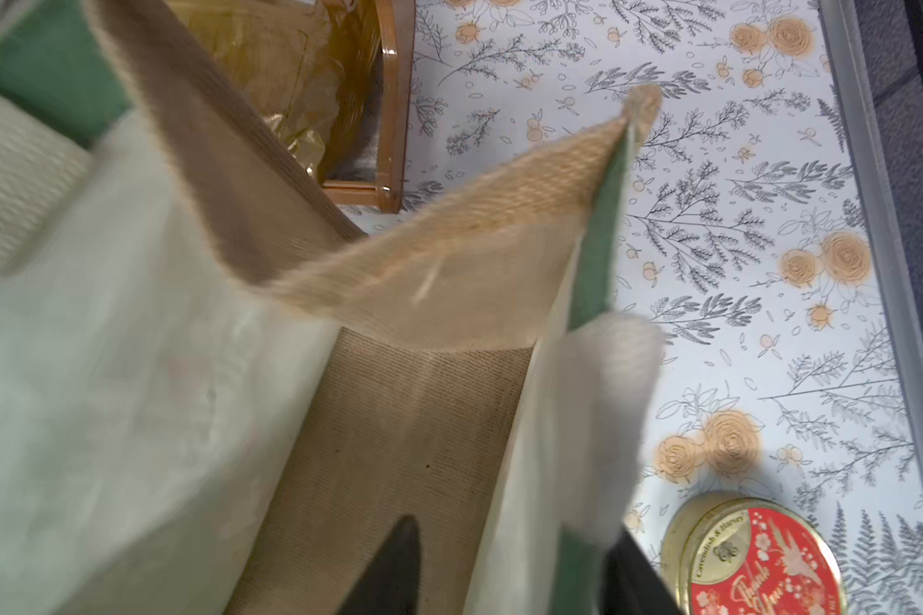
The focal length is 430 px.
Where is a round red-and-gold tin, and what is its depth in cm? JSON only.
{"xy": [760, 584], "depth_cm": 26.1}
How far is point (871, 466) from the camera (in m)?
0.318
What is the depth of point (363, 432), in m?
0.298
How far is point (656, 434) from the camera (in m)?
0.314
